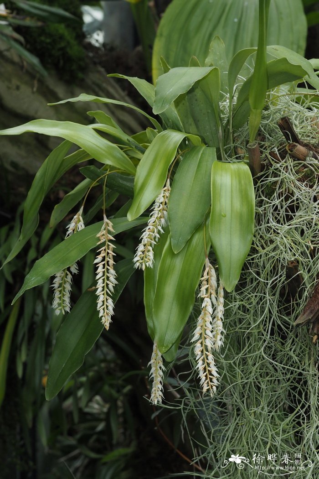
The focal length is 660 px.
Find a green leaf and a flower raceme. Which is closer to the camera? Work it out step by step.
Green leaf: at (79, 333), depth ≈ 81.7 cm
Flower raceme: at (208, 329), depth ≈ 68.7 cm
Comparison: 68.7 < 81.7
Answer: flower raceme
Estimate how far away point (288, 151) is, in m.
0.832
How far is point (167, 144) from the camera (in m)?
0.765
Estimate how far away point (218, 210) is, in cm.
72.6
